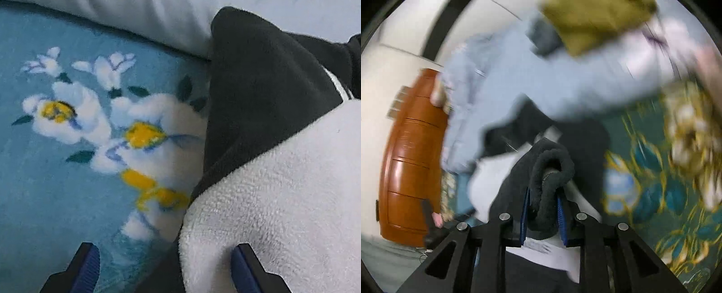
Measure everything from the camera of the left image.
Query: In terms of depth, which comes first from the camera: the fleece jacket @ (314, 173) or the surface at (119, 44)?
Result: the fleece jacket @ (314, 173)
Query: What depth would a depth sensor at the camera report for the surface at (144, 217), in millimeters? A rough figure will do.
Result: 168 mm
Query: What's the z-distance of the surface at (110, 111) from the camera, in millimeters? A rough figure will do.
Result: 190 mm
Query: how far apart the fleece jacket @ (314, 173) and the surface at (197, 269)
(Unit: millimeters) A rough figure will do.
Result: 75 mm
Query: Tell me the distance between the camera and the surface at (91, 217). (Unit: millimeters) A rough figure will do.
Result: 161 mm
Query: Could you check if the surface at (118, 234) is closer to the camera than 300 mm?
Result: yes
